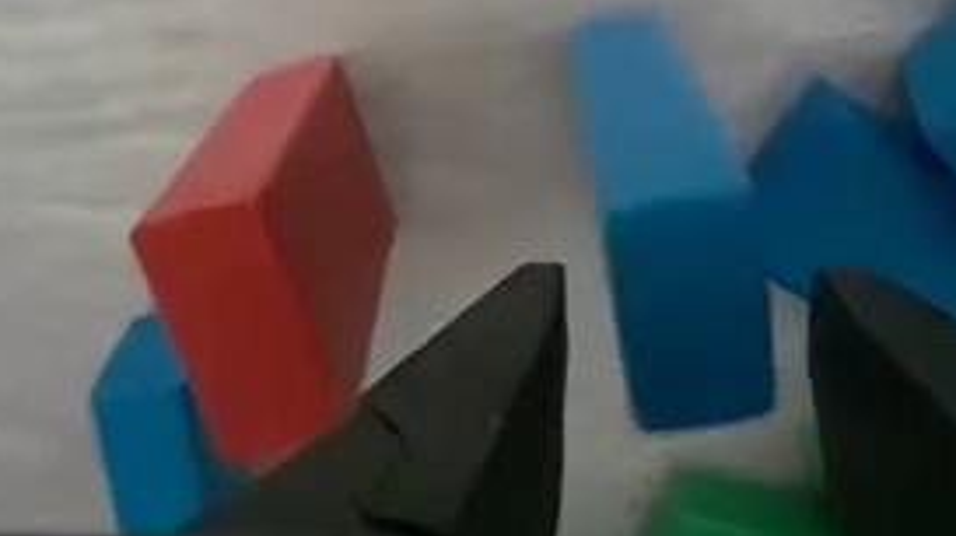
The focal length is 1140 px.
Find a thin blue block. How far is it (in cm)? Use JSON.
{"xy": [674, 201], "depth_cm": 11.2}
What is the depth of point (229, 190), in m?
0.133
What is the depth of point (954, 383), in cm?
7.7
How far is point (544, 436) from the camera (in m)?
0.088
